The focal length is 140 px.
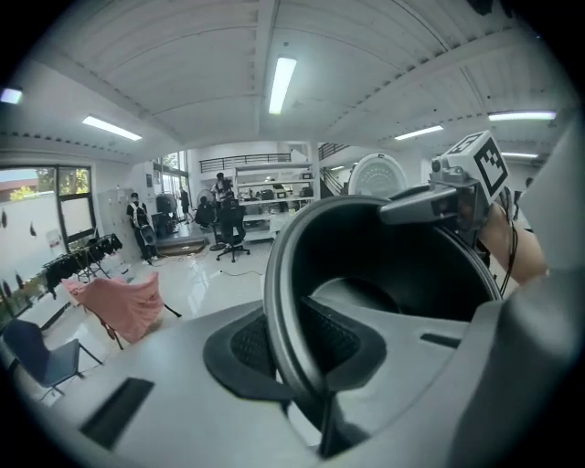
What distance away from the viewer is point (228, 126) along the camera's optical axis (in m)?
2.438

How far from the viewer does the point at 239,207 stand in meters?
2.358

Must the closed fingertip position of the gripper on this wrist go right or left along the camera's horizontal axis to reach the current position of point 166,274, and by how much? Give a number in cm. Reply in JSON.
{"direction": "left", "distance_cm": 226.0}

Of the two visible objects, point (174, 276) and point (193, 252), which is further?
point (193, 252)

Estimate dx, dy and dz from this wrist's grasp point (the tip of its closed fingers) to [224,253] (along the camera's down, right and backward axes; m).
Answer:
(0.397, -1.364, -2.550)

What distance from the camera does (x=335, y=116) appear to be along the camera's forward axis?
2510 millimetres

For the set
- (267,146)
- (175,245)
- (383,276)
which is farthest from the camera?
(267,146)

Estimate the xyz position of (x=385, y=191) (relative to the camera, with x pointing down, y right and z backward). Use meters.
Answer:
(-0.140, 0.329, -0.413)

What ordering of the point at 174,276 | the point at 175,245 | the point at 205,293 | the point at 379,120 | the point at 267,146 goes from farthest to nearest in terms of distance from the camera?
1. the point at 267,146
2. the point at 175,245
3. the point at 379,120
4. the point at 174,276
5. the point at 205,293

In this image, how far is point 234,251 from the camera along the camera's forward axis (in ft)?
9.393

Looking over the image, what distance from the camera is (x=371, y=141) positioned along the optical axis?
11.728 ft

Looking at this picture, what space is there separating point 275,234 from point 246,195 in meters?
1.504

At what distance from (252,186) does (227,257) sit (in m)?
1.706

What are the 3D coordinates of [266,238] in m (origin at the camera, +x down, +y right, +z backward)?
(0.148, -0.562, -3.200)

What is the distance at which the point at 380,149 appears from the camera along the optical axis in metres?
3.743

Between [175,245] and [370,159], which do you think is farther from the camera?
[175,245]

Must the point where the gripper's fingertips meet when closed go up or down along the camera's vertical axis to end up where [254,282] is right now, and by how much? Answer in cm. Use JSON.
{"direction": "down", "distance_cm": 67.7}

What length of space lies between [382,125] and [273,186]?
3243mm

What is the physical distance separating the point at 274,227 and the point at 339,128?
2904 millimetres

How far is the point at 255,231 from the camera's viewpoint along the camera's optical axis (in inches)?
140.91

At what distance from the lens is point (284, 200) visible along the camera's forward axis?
10.439 feet

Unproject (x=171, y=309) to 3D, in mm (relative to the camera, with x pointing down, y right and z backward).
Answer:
(948, -1448, -1233)

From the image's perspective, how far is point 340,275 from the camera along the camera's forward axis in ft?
0.532

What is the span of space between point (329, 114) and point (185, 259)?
176.89 inches

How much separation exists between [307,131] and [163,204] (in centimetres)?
466.3

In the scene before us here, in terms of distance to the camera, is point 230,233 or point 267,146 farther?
point 267,146

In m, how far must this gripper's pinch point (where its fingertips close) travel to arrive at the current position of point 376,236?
0.119
